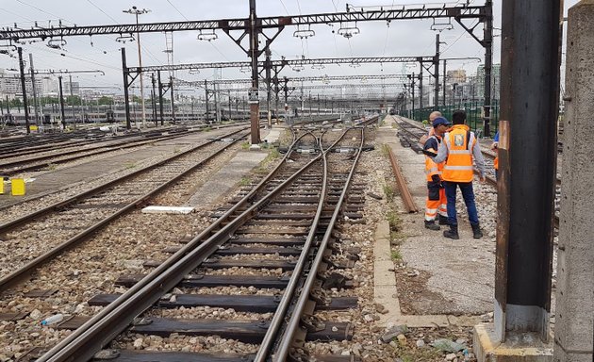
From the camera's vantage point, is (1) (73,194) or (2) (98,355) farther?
(1) (73,194)

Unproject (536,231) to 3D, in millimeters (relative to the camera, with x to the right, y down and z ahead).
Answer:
(1601, 338, 3648)

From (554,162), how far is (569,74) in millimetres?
807

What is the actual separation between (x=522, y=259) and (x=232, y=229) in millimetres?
5250

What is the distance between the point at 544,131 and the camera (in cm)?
359

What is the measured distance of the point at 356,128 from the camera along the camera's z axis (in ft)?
134

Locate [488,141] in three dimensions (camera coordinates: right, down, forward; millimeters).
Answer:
(9273, -1891, 26328)

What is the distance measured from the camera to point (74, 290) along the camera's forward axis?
19.5ft

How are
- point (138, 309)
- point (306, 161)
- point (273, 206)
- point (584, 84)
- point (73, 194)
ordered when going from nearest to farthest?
point (584, 84), point (138, 309), point (273, 206), point (73, 194), point (306, 161)

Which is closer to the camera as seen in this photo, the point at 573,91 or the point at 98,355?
the point at 573,91

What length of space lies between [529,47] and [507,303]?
1713 mm

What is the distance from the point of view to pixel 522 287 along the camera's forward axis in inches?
146

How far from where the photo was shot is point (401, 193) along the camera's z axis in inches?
468

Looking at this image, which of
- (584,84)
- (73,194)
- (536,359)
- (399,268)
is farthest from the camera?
(73,194)

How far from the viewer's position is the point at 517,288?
371 centimetres

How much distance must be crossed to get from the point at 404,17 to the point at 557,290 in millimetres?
26157

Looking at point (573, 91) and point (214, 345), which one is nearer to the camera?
point (573, 91)

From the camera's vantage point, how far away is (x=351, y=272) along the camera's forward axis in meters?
6.38

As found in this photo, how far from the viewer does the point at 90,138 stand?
3547cm

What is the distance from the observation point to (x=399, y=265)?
21.8 feet

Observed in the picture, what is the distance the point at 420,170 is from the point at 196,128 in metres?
35.1

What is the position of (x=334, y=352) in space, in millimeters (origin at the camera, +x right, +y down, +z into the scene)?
(297, 1363, 4340)

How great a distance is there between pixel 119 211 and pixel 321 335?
20.6 ft
